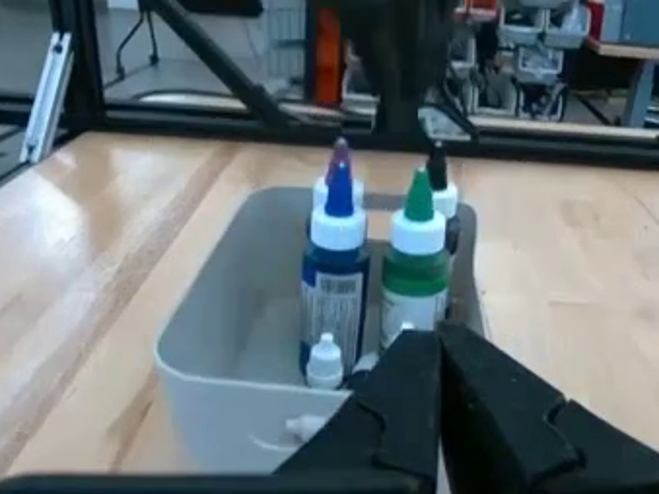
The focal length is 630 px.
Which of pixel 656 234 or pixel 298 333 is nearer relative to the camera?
pixel 298 333

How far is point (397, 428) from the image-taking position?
0.221 ft

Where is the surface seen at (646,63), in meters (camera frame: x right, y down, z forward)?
(1.198, -0.694, 2.281)

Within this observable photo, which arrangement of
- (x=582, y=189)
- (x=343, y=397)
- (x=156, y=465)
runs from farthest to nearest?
1. (x=582, y=189)
2. (x=156, y=465)
3. (x=343, y=397)

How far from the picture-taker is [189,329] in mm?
292

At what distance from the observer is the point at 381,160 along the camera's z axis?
0.68 meters

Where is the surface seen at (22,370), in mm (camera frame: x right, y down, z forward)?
(-167, 67, 356)

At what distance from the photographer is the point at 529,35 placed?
2.07 meters

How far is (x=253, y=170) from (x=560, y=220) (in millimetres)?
305

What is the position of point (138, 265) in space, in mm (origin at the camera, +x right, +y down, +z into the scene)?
(-137, 13, 466)

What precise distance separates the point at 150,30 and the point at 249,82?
4818 millimetres

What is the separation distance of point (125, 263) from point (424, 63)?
11.22 inches

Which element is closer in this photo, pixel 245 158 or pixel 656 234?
pixel 656 234

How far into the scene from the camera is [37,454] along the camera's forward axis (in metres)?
0.30

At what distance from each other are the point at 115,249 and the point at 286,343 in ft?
0.59

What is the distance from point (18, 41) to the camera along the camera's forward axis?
3.96m

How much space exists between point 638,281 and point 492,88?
6.244ft

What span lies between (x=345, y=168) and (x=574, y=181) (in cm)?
42.1

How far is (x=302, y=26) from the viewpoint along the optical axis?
260.4 cm

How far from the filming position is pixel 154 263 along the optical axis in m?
0.47

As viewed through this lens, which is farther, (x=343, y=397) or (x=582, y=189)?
(x=582, y=189)

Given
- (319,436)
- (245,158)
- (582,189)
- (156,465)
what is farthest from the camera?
(245,158)

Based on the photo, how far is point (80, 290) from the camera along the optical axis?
16.99 inches
